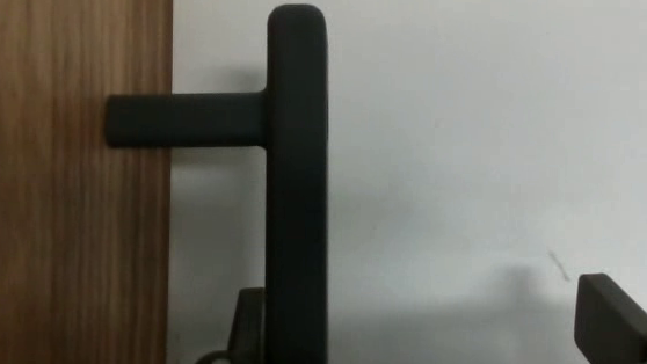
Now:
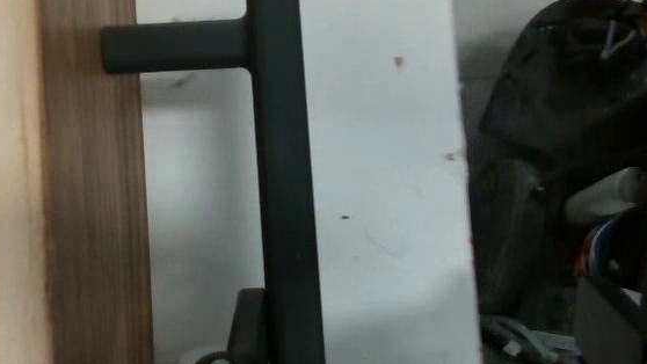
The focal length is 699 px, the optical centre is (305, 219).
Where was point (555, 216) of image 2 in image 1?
out of view
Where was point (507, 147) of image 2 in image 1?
out of view
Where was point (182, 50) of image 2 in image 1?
moved
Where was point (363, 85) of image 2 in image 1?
out of view
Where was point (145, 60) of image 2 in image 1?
moved
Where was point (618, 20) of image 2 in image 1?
out of view
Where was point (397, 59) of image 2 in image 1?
out of view
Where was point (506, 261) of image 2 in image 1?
out of view
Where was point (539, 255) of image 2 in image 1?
out of view
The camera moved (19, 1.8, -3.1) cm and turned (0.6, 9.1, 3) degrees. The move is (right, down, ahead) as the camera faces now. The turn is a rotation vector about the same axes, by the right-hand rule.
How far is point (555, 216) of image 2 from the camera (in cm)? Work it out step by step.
In image 1: out of view, so can't triangulate
Estimated depth ≈ 65.3 cm
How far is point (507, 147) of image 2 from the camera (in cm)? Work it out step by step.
In image 1: out of view, so can't triangulate
Estimated depth ≈ 68.7 cm
